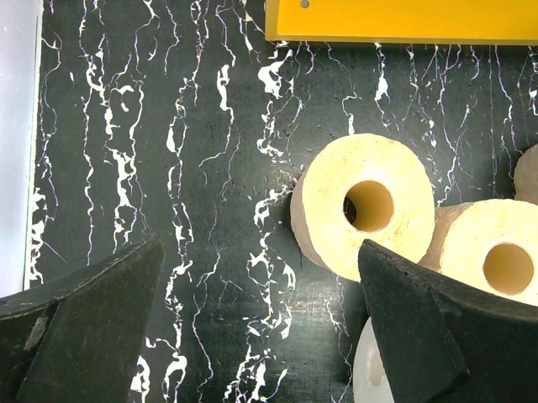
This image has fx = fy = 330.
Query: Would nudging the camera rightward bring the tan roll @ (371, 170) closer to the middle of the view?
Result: yes
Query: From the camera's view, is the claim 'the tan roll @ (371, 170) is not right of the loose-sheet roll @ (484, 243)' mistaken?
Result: no
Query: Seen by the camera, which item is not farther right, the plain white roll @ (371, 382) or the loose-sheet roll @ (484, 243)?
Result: the plain white roll
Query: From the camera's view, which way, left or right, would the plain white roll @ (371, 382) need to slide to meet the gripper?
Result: left
